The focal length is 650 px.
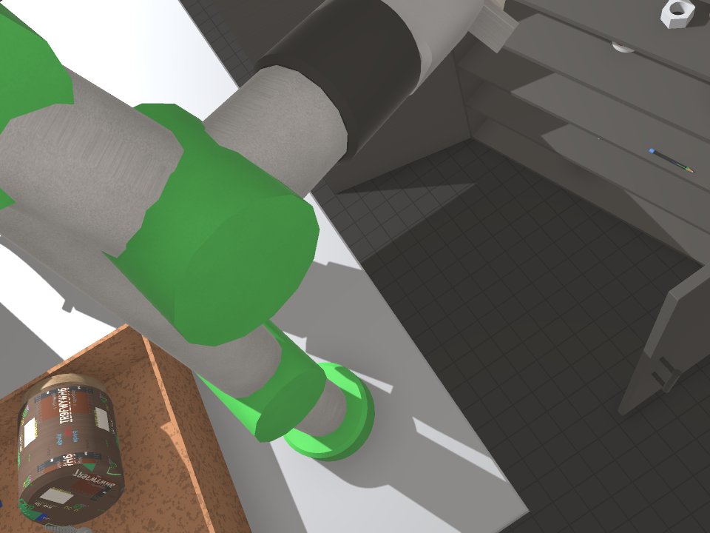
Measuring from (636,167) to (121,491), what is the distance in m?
1.168

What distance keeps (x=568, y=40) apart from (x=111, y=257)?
44.65 inches

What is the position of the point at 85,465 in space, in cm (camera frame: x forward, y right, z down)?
(57.5, -23.7, 17.5)

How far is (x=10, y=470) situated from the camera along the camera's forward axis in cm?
70.8

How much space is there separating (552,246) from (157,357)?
3.559 ft

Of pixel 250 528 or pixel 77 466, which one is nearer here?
pixel 77 466

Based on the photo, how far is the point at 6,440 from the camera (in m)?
0.720

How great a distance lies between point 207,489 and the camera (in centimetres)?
57.6

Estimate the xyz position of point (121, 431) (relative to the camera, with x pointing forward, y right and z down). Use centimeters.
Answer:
(68.8, -24.6, 17.3)

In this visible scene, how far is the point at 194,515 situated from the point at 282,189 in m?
0.498

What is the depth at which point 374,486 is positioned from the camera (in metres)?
0.597

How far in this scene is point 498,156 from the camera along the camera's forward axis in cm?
162.3

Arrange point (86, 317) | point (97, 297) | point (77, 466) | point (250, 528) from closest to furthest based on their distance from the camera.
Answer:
1. point (97, 297)
2. point (77, 466)
3. point (250, 528)
4. point (86, 317)

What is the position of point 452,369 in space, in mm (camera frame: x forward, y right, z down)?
(1453, 218, 229)

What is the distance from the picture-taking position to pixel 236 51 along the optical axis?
6.612 feet

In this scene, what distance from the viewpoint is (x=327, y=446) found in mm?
588

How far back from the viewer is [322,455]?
0.588 m

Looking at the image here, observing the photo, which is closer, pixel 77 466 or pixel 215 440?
pixel 77 466

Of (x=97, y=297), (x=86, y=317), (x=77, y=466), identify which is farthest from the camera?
(x=86, y=317)

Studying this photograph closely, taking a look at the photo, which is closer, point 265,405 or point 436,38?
point 436,38

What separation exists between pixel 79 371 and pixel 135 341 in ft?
0.214

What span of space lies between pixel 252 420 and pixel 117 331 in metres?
0.270

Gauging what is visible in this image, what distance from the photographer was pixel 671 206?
4.275 feet
